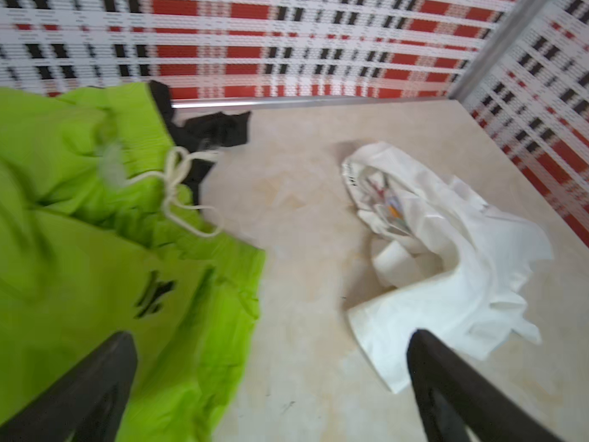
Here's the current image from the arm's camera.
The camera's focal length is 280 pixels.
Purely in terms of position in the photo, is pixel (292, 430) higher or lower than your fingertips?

lower

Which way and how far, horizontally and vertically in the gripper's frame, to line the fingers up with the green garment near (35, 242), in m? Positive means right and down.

[-0.180, 0.048]

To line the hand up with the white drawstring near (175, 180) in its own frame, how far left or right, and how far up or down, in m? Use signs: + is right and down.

[-0.095, 0.042]

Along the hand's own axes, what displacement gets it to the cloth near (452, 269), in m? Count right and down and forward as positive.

[0.199, 0.122, 0.170]

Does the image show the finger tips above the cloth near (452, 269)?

no

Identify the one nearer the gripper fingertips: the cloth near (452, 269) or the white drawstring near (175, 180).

white drawstring

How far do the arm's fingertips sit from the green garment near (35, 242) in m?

0.222

